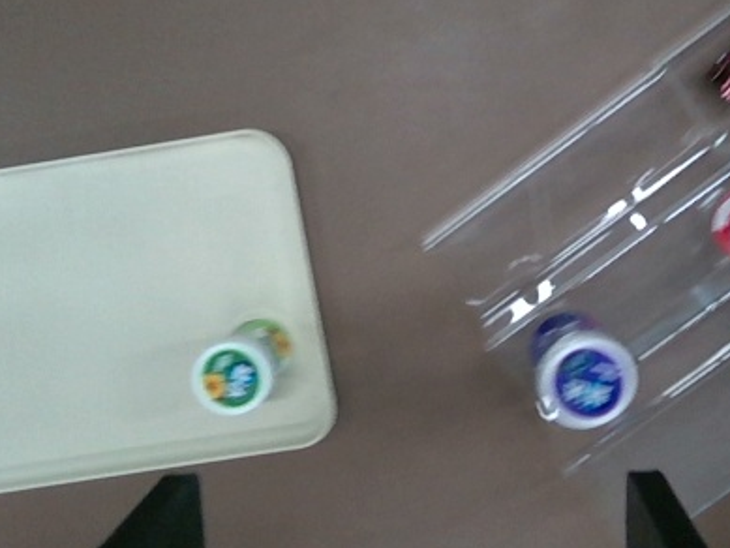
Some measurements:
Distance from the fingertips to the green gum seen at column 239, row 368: 39.7 cm.
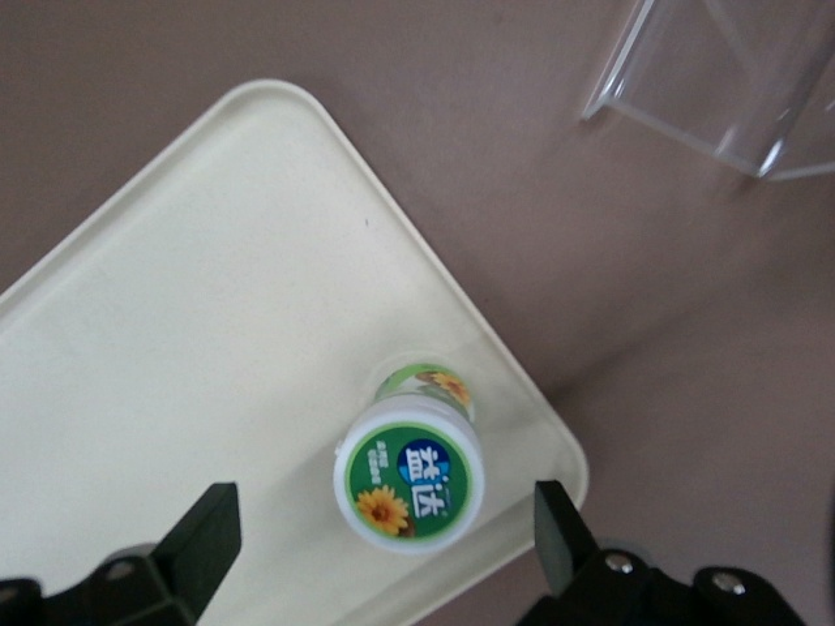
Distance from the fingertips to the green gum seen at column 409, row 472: 1.7 cm.
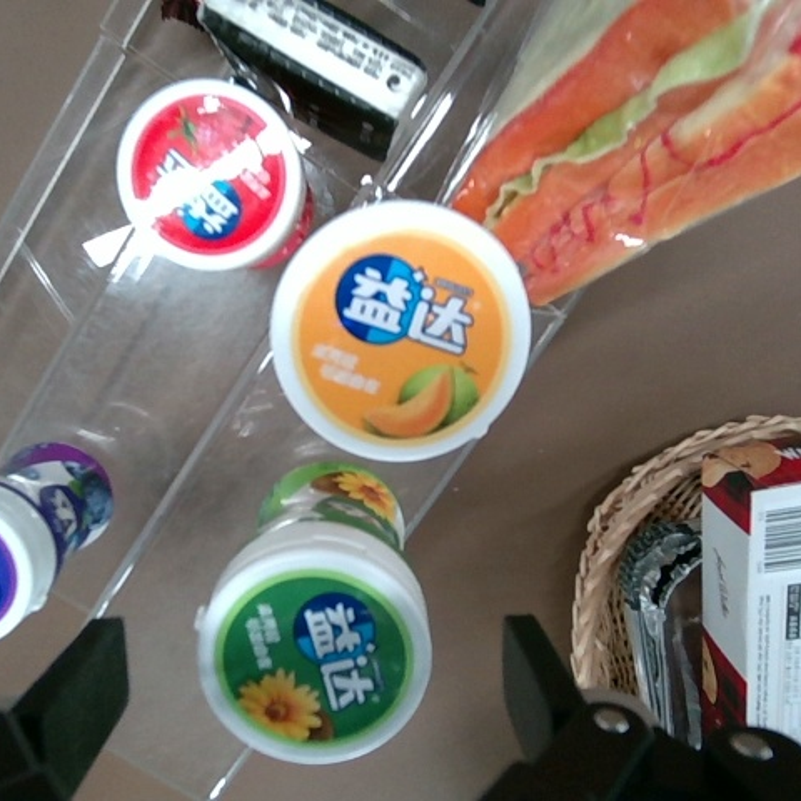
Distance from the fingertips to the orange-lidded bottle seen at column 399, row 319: 7.6 cm.
